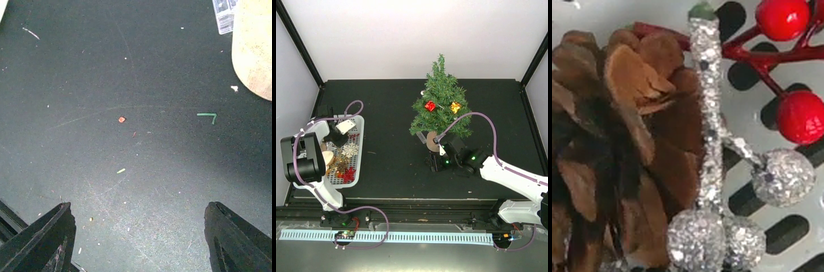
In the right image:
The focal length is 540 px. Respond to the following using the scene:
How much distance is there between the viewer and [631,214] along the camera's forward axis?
76mm

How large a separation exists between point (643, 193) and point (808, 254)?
41 mm

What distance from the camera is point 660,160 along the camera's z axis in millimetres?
80

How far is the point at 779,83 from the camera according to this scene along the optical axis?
3.76 inches

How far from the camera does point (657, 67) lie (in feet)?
0.27

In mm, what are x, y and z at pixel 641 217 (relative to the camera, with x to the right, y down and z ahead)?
(-7, 11, 77)

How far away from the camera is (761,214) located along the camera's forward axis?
0.10 meters

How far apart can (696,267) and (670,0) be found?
47 millimetres

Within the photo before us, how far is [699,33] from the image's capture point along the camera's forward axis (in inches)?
2.83

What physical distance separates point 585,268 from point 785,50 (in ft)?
0.15

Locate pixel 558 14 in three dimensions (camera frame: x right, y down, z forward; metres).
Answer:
(-0.021, -0.020, 0.087)

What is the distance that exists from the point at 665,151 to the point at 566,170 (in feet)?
0.05

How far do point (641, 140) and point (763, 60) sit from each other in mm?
27

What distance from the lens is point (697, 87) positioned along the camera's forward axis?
0.08 metres

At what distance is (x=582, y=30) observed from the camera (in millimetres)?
92

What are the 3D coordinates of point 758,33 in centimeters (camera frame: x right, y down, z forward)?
(1.2, -1.7, 8.8)

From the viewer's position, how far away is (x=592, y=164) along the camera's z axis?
7.6 centimetres
